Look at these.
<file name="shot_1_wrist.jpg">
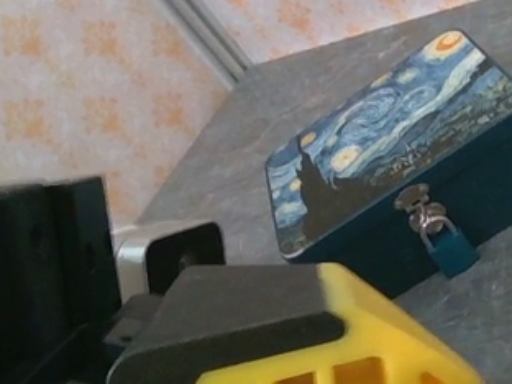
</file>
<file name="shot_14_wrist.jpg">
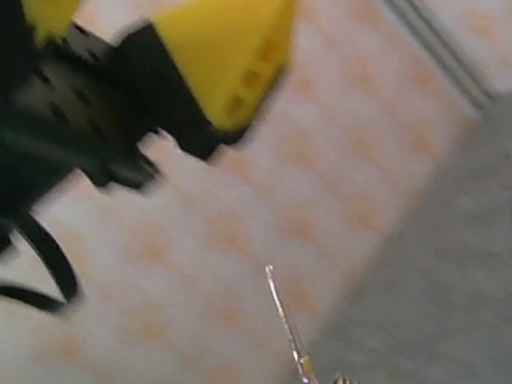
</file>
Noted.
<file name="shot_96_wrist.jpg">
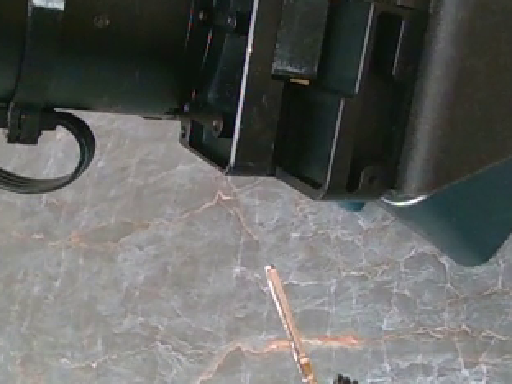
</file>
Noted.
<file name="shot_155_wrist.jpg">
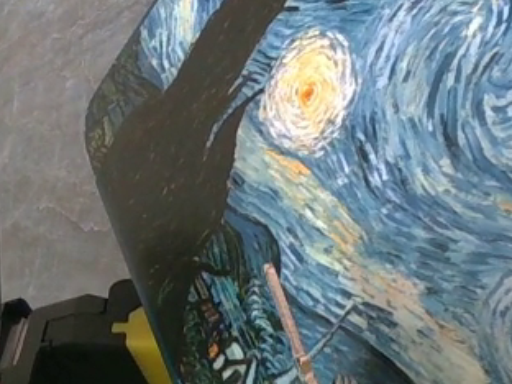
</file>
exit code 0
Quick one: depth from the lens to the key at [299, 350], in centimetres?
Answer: Around 10.7 centimetres.
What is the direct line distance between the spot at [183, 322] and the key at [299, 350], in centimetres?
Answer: Around 3.8 centimetres.
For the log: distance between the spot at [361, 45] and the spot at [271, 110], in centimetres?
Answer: Around 2.3 centimetres.
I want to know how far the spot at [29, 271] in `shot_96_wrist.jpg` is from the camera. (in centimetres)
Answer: Around 46.9 centimetres.
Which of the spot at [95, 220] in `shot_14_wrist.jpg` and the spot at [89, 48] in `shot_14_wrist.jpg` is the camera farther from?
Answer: The spot at [95, 220] in `shot_14_wrist.jpg`.
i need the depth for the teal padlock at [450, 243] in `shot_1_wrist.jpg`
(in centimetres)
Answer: Around 37.7 centimetres.
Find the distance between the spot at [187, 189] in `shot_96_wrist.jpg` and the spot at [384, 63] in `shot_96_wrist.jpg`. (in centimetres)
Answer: Around 27.9 centimetres.
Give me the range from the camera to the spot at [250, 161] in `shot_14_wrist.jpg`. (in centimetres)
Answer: Around 81.4 centimetres.
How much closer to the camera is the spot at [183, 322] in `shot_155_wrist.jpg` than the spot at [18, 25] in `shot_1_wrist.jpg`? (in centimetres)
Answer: 62.2 centimetres.
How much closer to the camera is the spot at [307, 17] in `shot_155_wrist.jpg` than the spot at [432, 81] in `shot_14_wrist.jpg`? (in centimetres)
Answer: 78.3 centimetres.
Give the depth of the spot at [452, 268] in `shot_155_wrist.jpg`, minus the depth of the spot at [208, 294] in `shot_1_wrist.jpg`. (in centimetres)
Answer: -2.4 centimetres.
